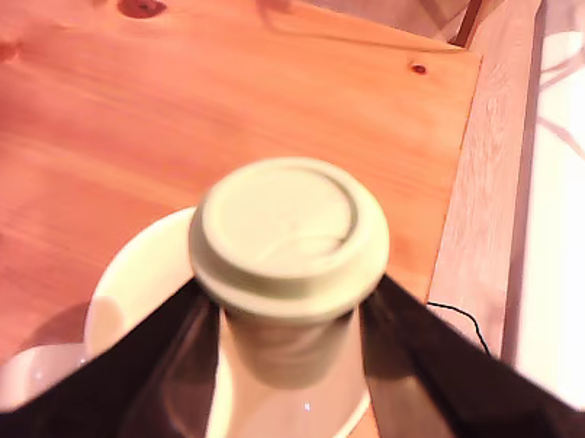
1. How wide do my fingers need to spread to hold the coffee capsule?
32 millimeters.
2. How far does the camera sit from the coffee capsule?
111 millimeters.
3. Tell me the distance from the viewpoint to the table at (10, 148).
319 millimeters.
